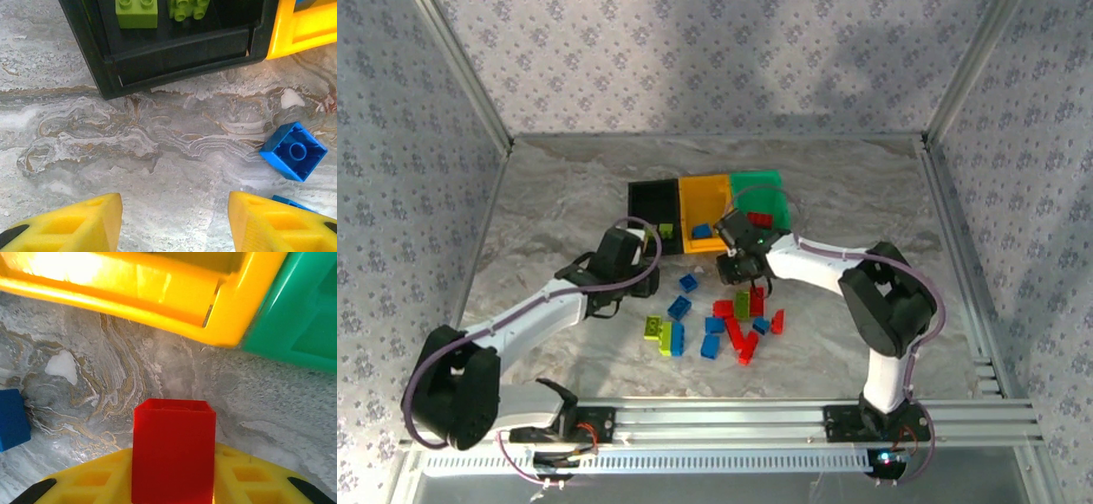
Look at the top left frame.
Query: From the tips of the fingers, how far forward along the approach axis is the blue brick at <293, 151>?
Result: Still 6.4 centimeters.
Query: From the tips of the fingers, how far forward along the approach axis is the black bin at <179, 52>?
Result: Still 7.1 centimeters.
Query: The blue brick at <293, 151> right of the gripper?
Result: Yep.
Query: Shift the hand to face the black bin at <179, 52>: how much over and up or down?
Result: Shift it 0.3 centimeters to the right and 5.7 centimeters up.
